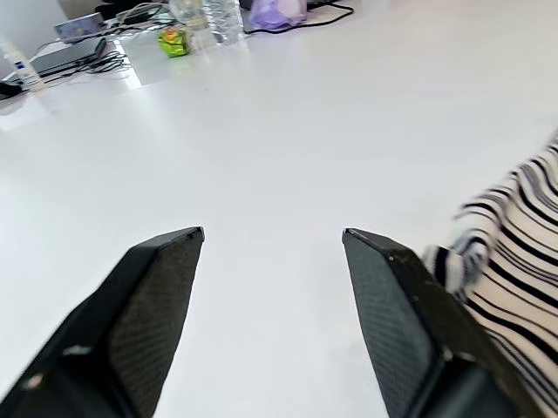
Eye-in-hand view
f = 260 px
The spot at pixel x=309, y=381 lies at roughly 113mm from the camera.
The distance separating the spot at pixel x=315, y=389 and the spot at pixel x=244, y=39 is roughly 647mm.
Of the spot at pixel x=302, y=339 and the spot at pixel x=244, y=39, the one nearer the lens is the spot at pixel x=302, y=339.
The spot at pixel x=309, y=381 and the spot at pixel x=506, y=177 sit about 171mm from each other.
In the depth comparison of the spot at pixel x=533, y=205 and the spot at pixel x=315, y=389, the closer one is the spot at pixel x=315, y=389.
